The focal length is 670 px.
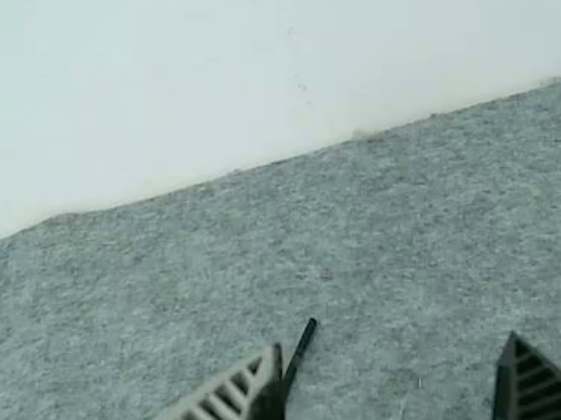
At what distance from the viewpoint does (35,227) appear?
0.415 meters

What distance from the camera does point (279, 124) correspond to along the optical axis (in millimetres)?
398

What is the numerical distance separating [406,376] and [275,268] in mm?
96

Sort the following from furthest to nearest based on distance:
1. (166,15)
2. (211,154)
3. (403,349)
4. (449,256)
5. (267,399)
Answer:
(211,154)
(166,15)
(449,256)
(403,349)
(267,399)

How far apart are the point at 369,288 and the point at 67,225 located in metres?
0.192

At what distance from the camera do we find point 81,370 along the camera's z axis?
0.320 metres

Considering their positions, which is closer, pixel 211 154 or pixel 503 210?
pixel 503 210

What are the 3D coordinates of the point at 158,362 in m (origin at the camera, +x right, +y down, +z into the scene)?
(-0.055, 0.070, 0.311)

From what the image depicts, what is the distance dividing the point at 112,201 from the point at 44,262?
53 mm

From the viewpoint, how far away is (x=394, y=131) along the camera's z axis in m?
0.405

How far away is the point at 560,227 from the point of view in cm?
31.1

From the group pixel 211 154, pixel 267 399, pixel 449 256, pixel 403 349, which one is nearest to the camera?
pixel 267 399

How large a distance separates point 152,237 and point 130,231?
17 millimetres

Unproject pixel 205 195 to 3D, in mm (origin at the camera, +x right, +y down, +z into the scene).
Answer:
(-44, -8, 402)

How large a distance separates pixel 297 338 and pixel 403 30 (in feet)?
0.606

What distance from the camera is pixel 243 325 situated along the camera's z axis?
1.036 ft

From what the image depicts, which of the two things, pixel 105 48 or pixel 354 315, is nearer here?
pixel 354 315

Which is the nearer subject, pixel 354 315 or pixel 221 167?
pixel 354 315

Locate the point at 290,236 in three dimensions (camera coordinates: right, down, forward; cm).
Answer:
(0.5, 1.4, 35.6)

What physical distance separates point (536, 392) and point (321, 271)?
8.93 inches

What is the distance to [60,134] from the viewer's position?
1.265ft

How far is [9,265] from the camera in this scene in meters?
0.395

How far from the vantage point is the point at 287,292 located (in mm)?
325
